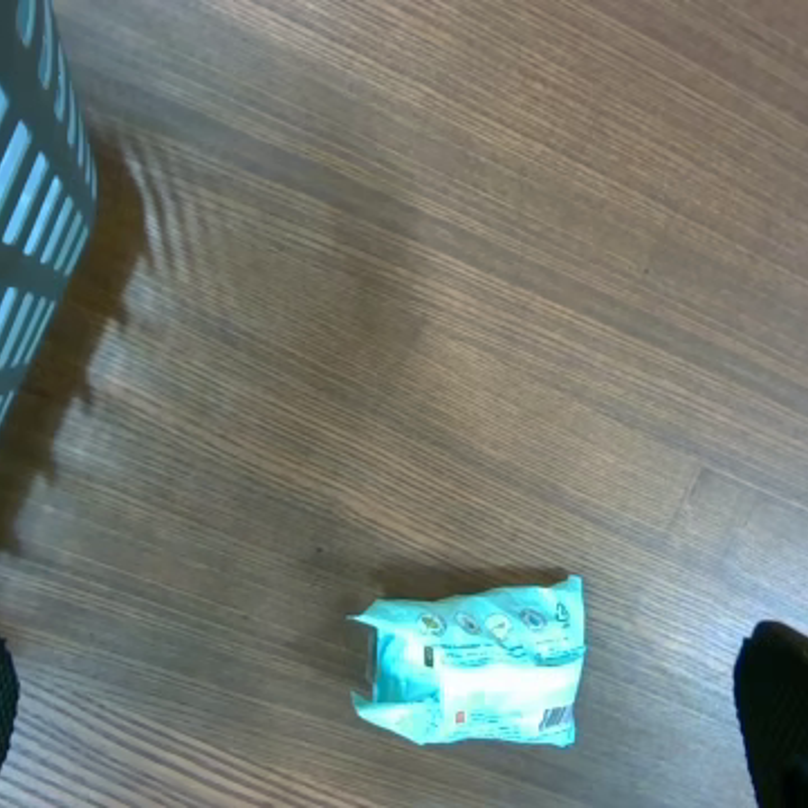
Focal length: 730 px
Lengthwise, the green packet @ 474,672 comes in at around 4 inches.
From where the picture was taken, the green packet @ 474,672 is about 12 inches away.
